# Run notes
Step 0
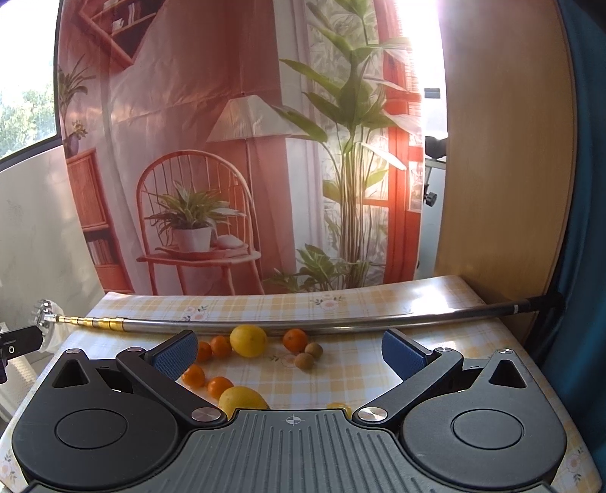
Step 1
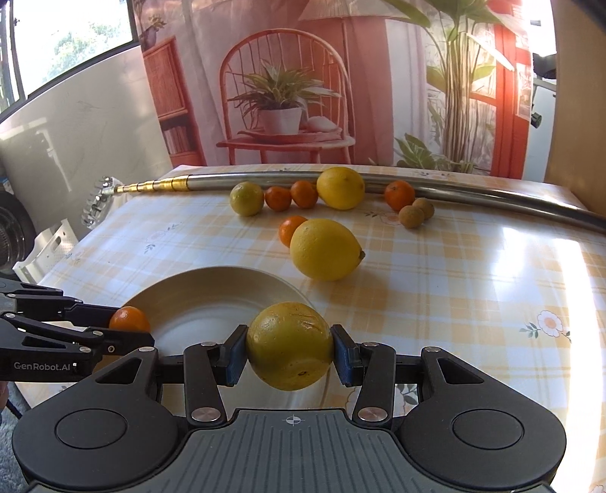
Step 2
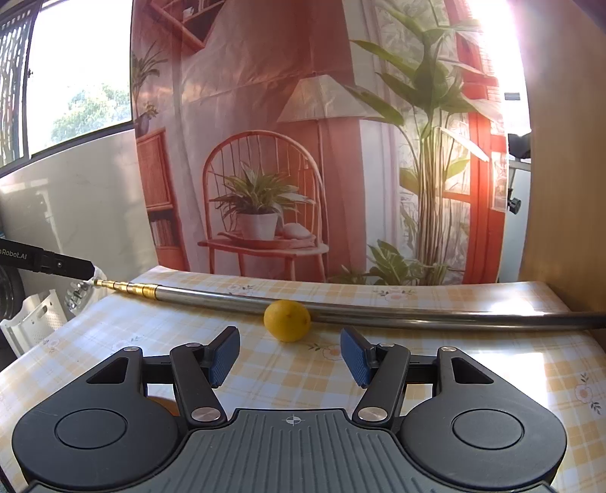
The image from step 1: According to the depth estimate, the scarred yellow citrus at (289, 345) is 11.6 centimetres from the camera.
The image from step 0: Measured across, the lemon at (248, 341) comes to 6.2 centimetres.
